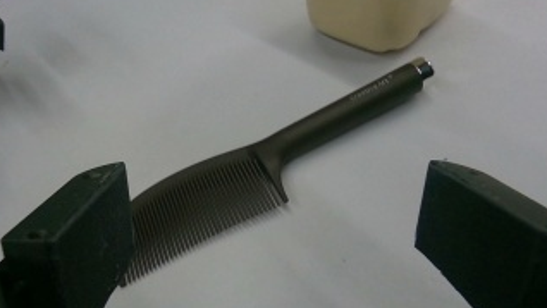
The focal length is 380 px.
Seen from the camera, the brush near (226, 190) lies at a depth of 22 cm.
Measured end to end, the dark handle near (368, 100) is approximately 11 cm.
